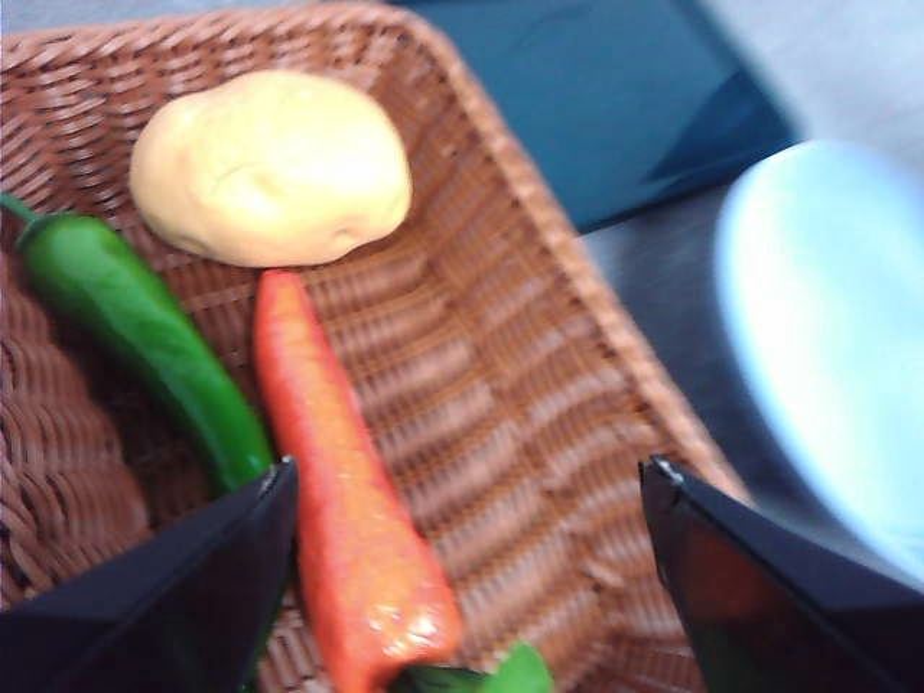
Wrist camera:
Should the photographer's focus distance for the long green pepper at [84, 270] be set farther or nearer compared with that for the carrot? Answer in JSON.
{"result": "farther"}

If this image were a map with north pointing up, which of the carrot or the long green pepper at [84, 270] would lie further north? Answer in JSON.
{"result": "the long green pepper"}

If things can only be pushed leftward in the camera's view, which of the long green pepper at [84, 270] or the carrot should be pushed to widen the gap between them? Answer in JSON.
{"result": "the long green pepper"}

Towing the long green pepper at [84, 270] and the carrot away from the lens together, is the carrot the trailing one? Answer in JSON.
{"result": "yes"}

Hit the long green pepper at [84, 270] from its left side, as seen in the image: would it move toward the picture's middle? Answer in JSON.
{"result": "yes"}

